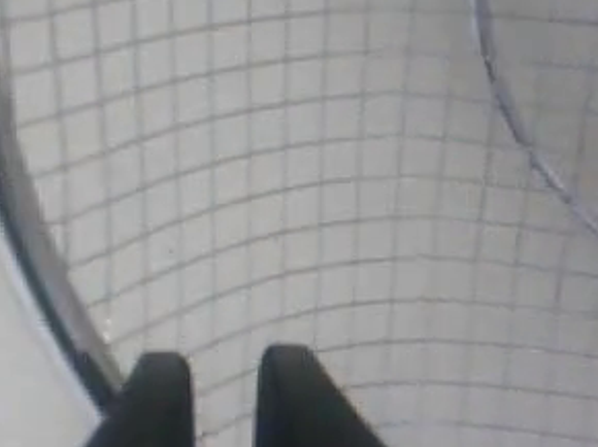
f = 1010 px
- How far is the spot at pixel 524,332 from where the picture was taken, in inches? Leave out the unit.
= 7.7
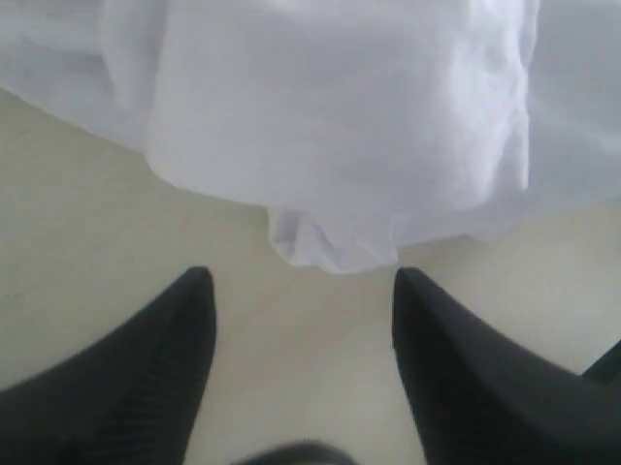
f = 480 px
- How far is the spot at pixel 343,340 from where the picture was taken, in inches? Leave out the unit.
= 10.9
